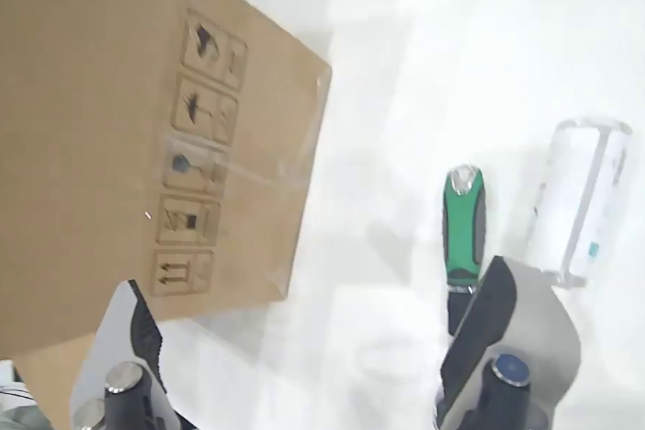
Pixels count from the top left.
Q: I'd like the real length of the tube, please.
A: approx. 10.1 cm
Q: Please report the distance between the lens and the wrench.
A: approx. 24.7 cm
